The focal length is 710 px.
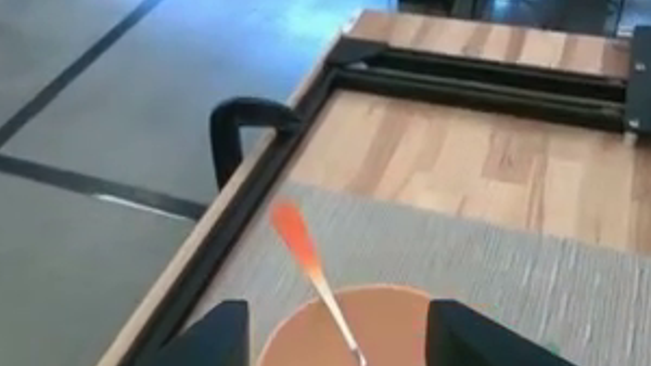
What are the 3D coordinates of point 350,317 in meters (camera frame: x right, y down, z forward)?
(0.016, 0.091, 0.474)

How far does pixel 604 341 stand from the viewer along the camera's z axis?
528mm

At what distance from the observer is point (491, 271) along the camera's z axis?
585mm

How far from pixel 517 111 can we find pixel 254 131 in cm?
27.5

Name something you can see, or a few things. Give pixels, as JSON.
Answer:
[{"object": "orange-handled fork", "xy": [317, 286]}]

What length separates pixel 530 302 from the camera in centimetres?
55.9

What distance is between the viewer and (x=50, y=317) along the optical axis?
1619 millimetres

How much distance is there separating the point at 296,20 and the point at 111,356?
232.6cm

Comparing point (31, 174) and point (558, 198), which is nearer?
point (558, 198)

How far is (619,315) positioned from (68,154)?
6.165ft

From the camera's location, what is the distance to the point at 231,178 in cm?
67.3

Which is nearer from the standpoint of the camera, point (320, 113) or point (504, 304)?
point (504, 304)

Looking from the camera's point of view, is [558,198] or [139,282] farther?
[139,282]

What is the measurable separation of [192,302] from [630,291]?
347 millimetres

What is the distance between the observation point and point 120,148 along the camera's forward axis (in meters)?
2.128

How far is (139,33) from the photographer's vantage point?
2691 millimetres

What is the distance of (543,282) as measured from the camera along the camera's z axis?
57.5 cm

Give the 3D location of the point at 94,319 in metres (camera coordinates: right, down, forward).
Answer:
(-0.545, 0.323, 1.610)
